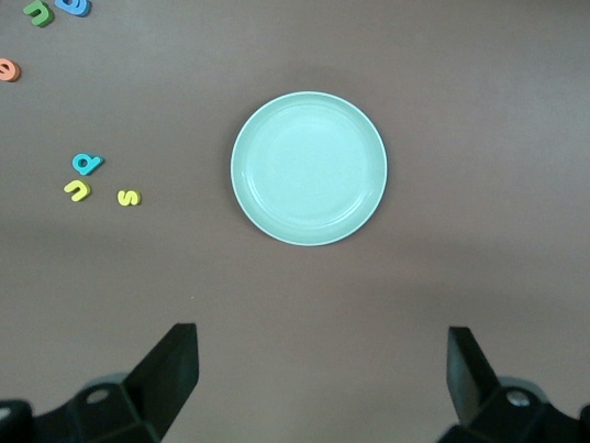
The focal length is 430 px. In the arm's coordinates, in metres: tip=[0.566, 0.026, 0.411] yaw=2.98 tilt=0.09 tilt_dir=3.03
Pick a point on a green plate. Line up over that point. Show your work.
Green plate: at (309, 154)
Spot straight below the gripper: (315, 191)
Offset right in the image ≈ -0.008 m
Offset up in the image ≈ 0.050 m
Image right, in the arm's axes = (cos(yaw), sin(yaw)) = (cos(2.98), sin(2.98)) = (-0.987, 0.161)
Image up, in the arm's axes = (-sin(yaw), cos(yaw)) = (-0.161, -0.987)
Move = offset right · image right + offset up · image up = -0.008 · (-0.987, 0.161) + 0.050 · (-0.161, -0.987) = (0.000, -0.051) m
New position = tip + move = (0.566, 0.026) + (0.000, -0.051) = (0.566, -0.025) m
Distance to move = √(0.000² + (-0.051)²) = 0.051 m
Lined up before moving (within 0.02 m)? 0.051 ≥ 0.02, so no
